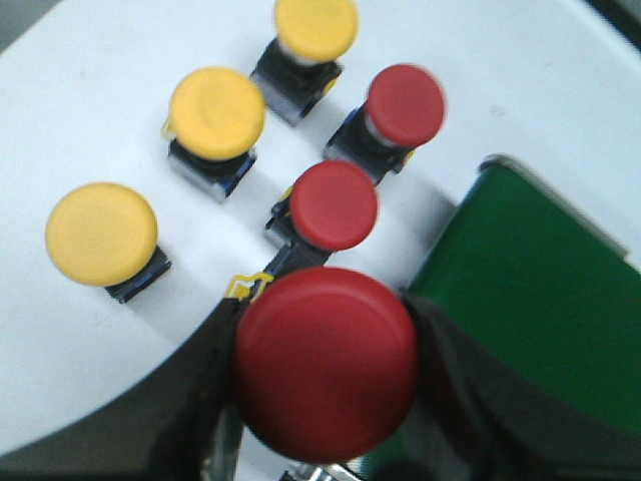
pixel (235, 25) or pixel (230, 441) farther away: Pixel (235, 25)
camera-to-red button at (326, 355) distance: 100 mm
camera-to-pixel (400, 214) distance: 291 mm
